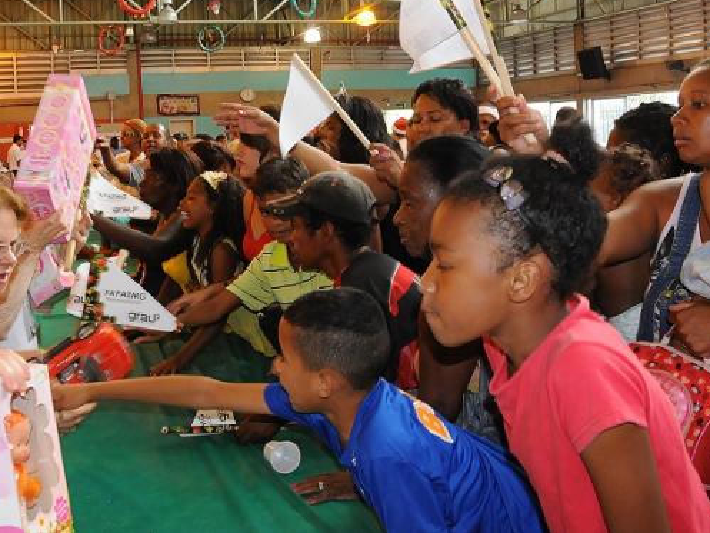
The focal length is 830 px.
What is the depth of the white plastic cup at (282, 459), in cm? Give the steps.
Edge pixels: (263, 456), (301, 456)
Physical span ≈ 13.3 cm
Span in the image = 301 - 263 = 38 px
Distance = focal length * physical span / span in the image = 830 * 13.3 / 38 = 290.5 cm
